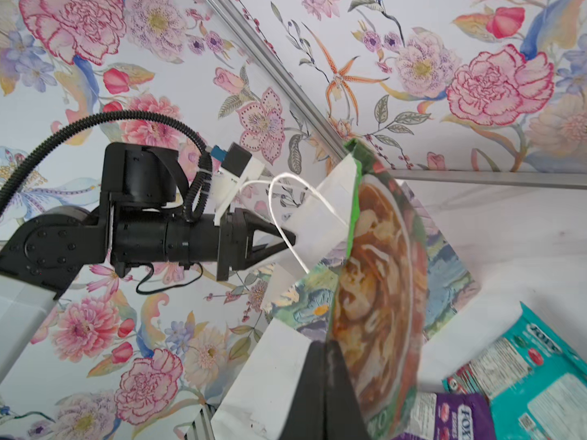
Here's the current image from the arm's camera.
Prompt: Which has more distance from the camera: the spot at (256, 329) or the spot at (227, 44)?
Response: spot at (256, 329)

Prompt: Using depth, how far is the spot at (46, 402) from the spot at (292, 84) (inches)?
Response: 32.6

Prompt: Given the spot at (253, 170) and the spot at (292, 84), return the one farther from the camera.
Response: spot at (292, 84)

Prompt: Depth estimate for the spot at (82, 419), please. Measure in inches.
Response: 25.5

